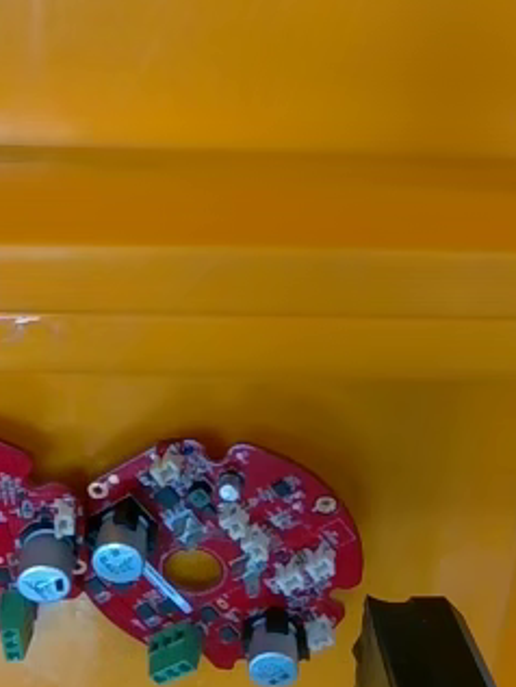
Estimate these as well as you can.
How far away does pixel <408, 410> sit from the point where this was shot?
0.273m
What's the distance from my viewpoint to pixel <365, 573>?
0.299m
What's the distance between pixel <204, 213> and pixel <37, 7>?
0.074m
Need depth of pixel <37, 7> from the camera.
0.207m
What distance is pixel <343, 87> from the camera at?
0.227m
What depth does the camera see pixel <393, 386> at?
0.269m
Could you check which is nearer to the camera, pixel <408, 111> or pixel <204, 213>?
pixel <204, 213>
